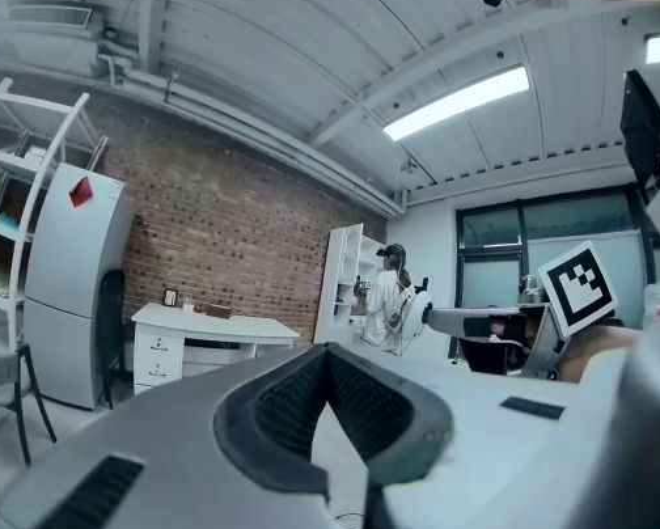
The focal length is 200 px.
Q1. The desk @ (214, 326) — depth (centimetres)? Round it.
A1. 126 centimetres

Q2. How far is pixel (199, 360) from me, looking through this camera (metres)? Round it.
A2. 1.45 metres

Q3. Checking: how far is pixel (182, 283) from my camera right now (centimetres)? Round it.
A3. 148 centimetres

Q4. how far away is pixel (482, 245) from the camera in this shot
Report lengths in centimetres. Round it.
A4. 241 centimetres

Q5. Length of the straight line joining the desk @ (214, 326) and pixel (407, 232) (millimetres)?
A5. 2865 millimetres

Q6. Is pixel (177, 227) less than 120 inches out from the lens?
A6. yes

